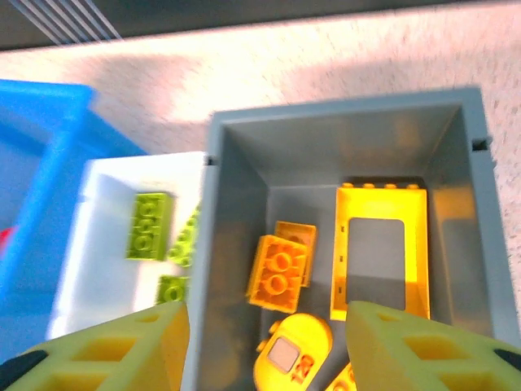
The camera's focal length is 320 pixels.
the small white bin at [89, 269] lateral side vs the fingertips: left
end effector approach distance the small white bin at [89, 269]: 13.9 cm
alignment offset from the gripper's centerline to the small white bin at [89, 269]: 14.3 cm to the left and 9.5 cm down
